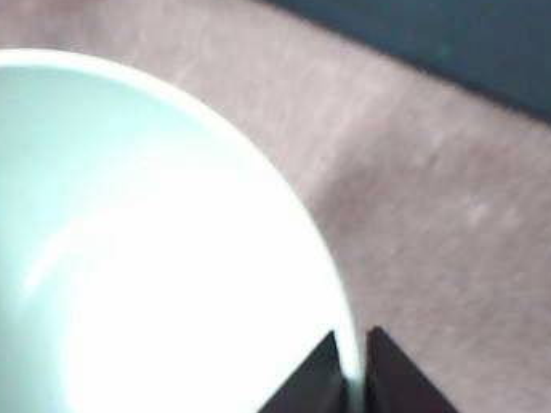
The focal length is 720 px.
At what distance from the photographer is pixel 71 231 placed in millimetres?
177

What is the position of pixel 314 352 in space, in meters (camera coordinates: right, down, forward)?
(0.006, 0.023, 0.114)

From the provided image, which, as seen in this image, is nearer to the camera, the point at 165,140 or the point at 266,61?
the point at 165,140

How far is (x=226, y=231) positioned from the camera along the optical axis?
164 mm

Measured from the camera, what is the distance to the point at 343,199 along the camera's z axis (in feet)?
0.850

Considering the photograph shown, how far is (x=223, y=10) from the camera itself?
297 millimetres

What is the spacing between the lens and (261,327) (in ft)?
0.540

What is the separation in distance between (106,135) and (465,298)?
5.35 inches

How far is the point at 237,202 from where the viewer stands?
0.518 ft

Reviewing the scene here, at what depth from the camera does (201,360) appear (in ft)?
0.561

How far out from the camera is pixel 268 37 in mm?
287

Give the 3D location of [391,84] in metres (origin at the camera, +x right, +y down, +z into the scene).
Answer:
(0.043, -0.046, 0.264)

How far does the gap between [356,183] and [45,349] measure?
0.401 feet

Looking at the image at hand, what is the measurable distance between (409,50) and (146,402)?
15.3 cm

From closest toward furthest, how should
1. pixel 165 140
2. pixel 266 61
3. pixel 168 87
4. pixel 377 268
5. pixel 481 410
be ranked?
pixel 168 87, pixel 165 140, pixel 481 410, pixel 377 268, pixel 266 61

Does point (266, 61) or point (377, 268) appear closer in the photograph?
point (377, 268)

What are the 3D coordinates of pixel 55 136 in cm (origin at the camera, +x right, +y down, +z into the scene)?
(-4.5, -1.5, 15.6)

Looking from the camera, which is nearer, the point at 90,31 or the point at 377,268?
the point at 377,268

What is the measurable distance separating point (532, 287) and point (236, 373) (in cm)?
11.1

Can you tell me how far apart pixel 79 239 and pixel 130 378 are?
35 millimetres

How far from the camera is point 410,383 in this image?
100 mm

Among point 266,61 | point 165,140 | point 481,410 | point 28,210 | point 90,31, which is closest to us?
point 165,140
